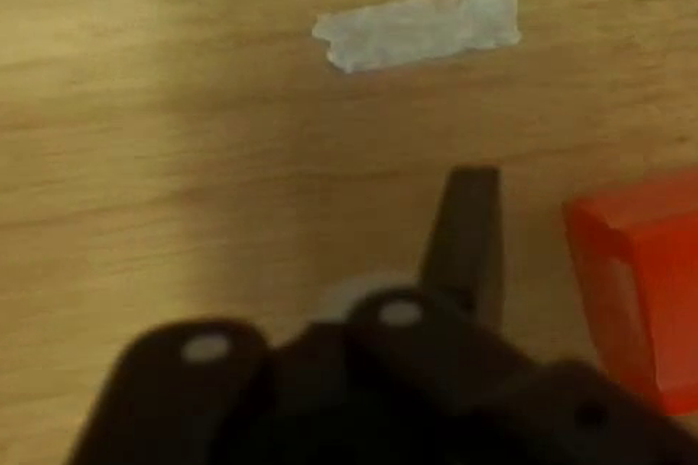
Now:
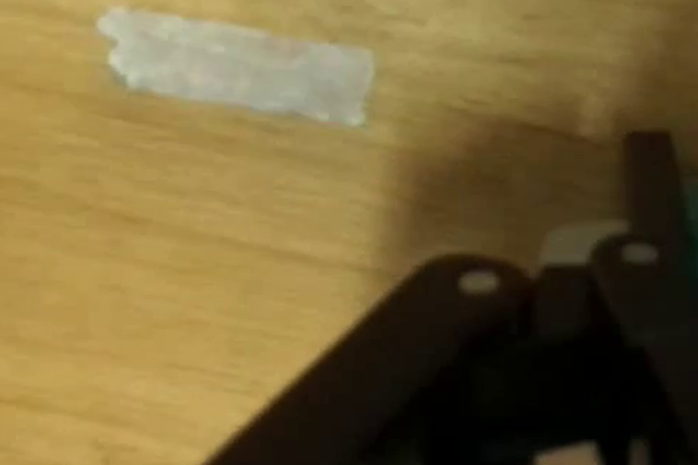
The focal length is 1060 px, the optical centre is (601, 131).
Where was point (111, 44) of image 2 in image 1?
[326, 44]
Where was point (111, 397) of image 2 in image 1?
hidden
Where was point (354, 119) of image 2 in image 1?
[514, 38]
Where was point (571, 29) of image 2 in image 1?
out of view
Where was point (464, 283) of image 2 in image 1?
on the gripper
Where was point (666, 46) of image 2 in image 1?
out of view
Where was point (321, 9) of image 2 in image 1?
out of view
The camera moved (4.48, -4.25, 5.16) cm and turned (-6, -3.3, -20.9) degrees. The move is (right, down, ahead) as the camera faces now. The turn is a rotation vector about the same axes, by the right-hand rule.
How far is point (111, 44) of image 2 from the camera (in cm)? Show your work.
Same point in image 1: (326, 44)
Lens distortion: small
Without the rotation = (326, 44) rotated by (6, 3.3, 20.9) degrees = (454, -148)
Disparity in x = 454 - 111 = 343 px
Pixels from centre = 454 - 601 = -147 px
Depth = (focal length * move right - pixels from centre * move ahead) / disparity = (1060 * 4.48 - (-147) * 5.16) / 343 = (4748.8 - (-758.52)) / 343 = 5507.32 / 343 = 16.1 cm
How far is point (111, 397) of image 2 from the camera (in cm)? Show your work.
Same point in image 1: hidden, so can't triangulate
Depth ≈ 17.8 cm
